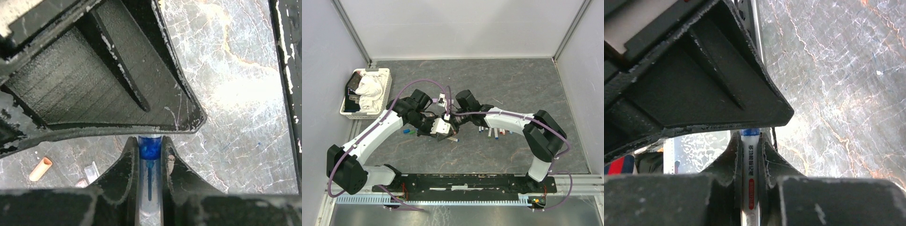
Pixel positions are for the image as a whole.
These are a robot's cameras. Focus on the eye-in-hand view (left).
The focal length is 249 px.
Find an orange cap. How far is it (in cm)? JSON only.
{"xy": [41, 169], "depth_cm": 29.2}
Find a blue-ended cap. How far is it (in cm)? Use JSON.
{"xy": [149, 148], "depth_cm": 12.2}
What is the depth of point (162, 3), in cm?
25.1
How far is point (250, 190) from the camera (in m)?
0.291
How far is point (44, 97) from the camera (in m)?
0.084
